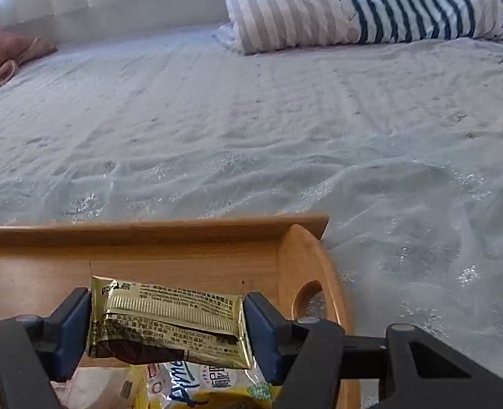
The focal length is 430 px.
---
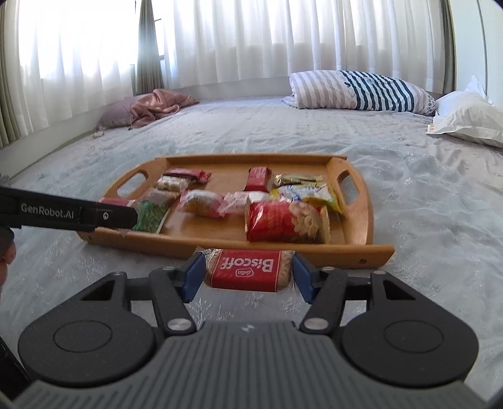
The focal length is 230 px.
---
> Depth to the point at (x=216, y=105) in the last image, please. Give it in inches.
52.1 in
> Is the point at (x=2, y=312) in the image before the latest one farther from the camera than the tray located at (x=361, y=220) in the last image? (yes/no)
Yes
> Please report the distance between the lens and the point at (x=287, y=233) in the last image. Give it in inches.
8.4 in
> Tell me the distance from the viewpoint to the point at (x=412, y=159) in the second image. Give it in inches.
15.7 in
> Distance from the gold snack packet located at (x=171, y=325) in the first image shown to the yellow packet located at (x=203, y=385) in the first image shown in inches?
3.5 in
